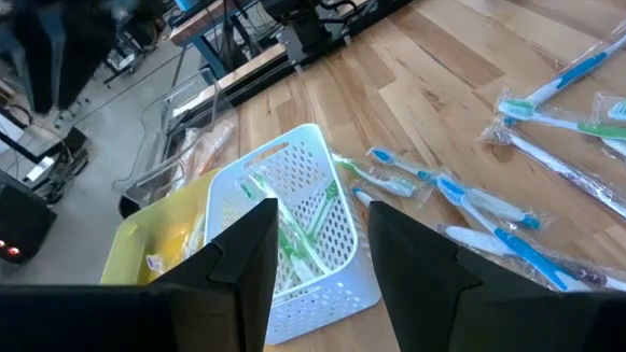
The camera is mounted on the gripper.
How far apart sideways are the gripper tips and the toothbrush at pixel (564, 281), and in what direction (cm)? right 17.5 cm
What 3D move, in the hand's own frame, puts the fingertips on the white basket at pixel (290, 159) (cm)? left 1.6 cm; down 8.5 cm; forward 29.5 cm
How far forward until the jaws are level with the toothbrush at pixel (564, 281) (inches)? 3.9 in
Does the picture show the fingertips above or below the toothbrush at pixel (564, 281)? above
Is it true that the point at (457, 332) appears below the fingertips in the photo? yes
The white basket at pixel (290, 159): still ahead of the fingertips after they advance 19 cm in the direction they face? yes
